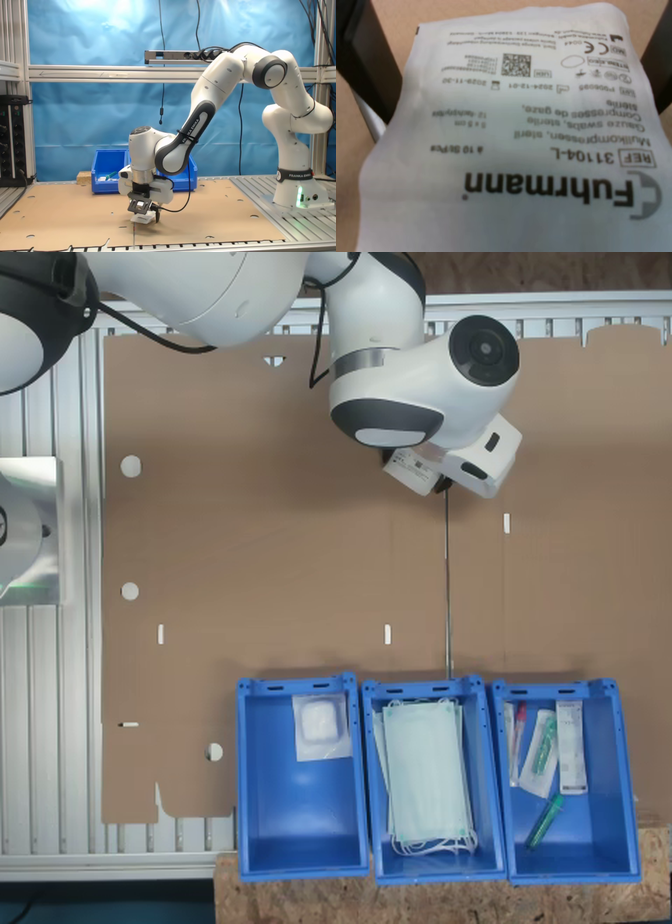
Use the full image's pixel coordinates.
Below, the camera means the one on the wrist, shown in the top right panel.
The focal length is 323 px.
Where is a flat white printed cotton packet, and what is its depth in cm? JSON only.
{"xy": [514, 146], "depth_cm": 7.4}
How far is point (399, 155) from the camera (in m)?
0.08
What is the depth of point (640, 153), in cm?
7.3
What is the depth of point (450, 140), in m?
0.08
